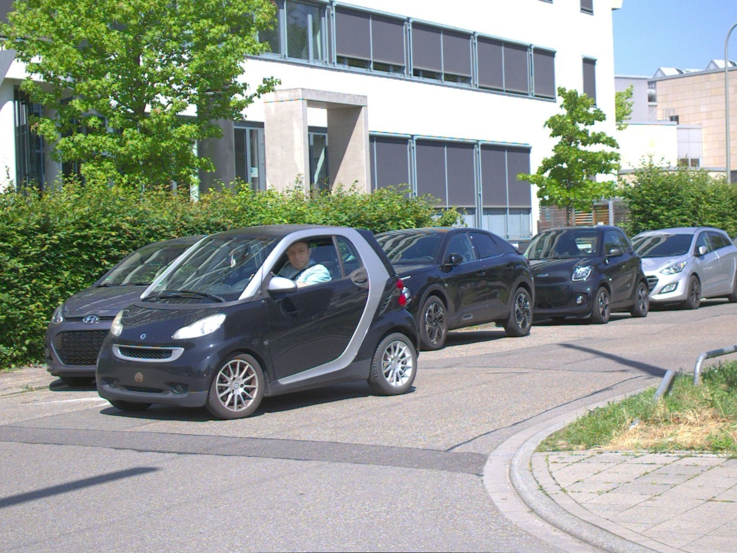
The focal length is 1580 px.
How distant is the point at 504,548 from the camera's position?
7.08 meters

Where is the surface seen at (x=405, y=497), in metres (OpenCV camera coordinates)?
(0.19, 1.17, 8.37)

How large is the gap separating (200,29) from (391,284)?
31.1ft

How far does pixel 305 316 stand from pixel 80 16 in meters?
11.1

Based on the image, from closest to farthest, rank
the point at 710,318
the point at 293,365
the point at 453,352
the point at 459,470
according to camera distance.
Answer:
the point at 459,470
the point at 293,365
the point at 453,352
the point at 710,318

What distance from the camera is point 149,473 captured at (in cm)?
935

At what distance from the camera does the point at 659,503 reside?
7836 millimetres

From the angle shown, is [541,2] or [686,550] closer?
[686,550]

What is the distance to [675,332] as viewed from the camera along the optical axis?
65.0 feet

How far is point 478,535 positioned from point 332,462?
2359 millimetres

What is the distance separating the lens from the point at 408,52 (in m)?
40.9

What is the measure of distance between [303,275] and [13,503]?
16.0 feet

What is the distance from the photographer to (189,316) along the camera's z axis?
42.5 ft

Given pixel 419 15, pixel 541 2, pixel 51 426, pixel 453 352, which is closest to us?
pixel 51 426

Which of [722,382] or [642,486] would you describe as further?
[722,382]

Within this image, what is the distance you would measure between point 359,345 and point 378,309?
0.42 m

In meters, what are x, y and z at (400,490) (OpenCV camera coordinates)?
(0.17, 1.16, 8.63)

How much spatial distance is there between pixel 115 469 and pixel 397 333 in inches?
189

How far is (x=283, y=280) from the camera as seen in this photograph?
1295 cm

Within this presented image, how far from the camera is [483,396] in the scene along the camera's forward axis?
42.2 feet

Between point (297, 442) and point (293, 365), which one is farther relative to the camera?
point (293, 365)

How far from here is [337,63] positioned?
125 feet

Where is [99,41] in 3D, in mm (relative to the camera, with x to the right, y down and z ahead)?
(-3941, -3416, 23081)
